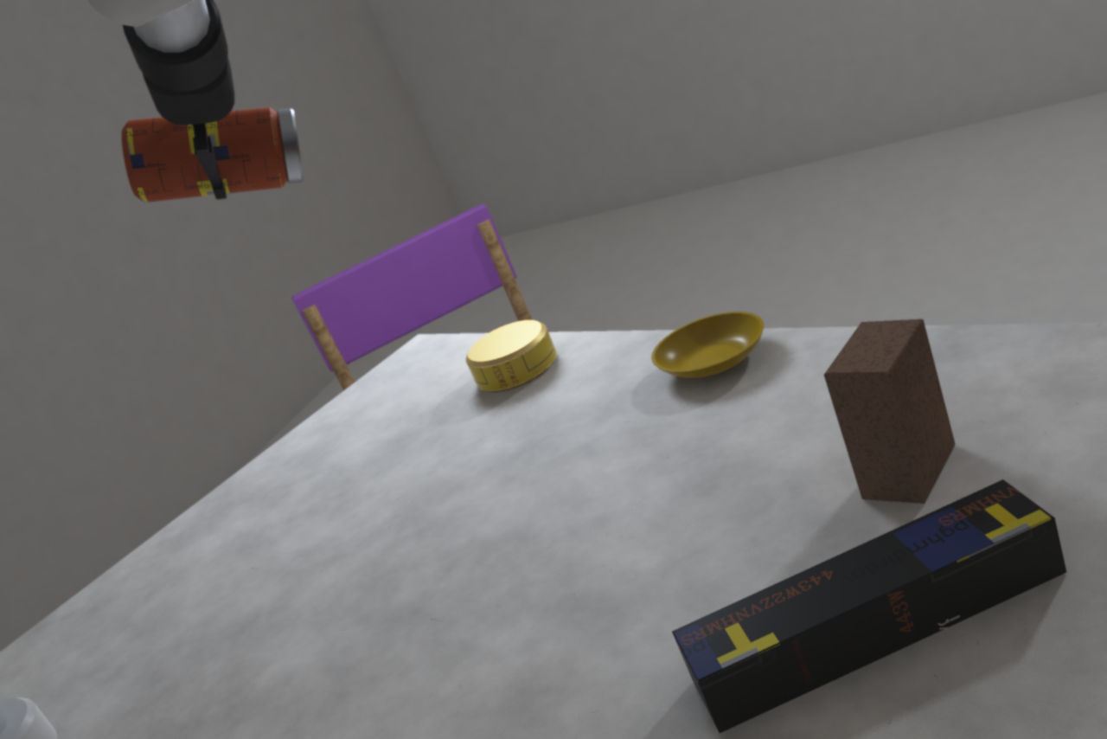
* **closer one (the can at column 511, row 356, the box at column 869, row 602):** the box
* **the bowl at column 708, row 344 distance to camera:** 35.1 inches
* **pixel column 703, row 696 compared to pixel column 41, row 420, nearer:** pixel column 703, row 696
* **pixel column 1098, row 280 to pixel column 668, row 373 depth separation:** 68.7 inches
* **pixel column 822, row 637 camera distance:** 19.8 inches
